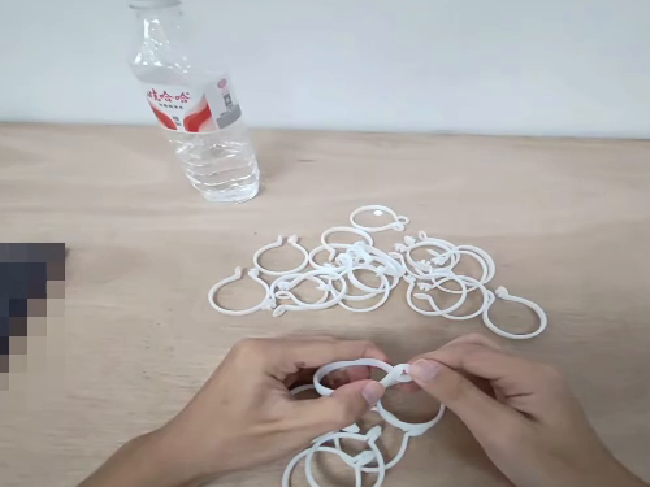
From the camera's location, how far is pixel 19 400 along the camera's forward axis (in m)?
0.266

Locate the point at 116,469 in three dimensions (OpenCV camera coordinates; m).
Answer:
(-0.097, 0.141, 0.189)

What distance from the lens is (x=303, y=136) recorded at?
533 millimetres

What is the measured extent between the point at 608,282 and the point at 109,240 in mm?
441

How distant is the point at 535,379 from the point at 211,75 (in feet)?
1.132

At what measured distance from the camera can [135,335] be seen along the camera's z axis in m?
0.300

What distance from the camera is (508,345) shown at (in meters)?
0.277

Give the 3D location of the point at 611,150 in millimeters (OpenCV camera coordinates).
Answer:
(355, -151, 480)

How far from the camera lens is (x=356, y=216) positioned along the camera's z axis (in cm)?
39.3

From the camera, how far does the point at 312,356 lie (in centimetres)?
21.1

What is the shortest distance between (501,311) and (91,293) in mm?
326

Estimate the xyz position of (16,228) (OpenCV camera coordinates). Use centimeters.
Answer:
(-28.6, -1.7, 39.8)

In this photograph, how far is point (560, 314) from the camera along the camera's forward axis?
0.960 ft

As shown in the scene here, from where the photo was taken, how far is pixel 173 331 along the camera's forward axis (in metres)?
0.302

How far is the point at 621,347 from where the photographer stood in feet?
0.882
